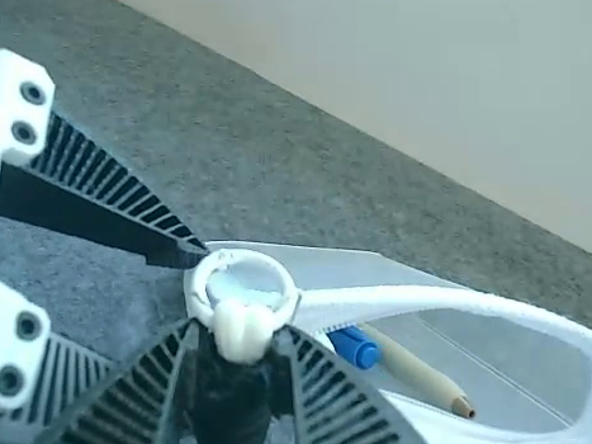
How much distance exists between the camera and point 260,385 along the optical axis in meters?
0.121

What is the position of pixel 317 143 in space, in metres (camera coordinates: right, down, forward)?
(0.018, -0.067, 0.492)

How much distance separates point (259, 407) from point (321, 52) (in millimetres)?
434

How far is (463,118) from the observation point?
1.555 ft

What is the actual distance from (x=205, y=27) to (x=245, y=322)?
0.499m

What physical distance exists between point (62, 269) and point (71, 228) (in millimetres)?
167

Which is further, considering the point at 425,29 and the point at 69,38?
the point at 69,38

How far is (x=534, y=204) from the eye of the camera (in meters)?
0.477

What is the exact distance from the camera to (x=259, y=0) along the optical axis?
521mm

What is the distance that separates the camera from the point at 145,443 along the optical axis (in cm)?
8.7

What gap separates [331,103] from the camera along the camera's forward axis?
0.528m

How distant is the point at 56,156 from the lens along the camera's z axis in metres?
0.137

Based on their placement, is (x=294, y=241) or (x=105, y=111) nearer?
(x=294, y=241)

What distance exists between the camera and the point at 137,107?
0.459 meters

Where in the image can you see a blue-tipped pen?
(354, 349)

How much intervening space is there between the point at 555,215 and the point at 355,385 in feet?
1.383

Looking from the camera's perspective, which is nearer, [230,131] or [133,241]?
[133,241]

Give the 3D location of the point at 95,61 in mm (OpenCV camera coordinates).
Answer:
(-176, -141, 496)

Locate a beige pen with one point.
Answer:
(420, 381)
